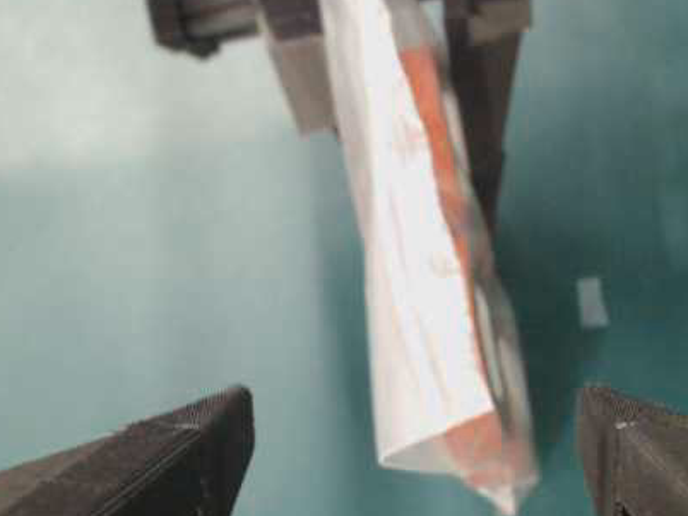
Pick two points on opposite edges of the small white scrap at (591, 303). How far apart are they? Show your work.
Physical span ~ 1.9 cm
Edges: (589, 277), (595, 330)
Span in the image = sqrt((595 - 589)**2 + (330 - 277)**2) = 53 px
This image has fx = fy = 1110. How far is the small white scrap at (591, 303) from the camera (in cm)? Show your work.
Depth = focal length * physical span / span in the image = 1110 * 1.9 / 53 = 39.8 cm
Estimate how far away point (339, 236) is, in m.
0.415
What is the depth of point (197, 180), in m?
0.432
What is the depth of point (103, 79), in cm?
45.1
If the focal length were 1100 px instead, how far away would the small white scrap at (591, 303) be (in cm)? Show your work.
Depth = focal length * physical span / span in the image = 1100 * 1.9 / 53 = 39.4 cm
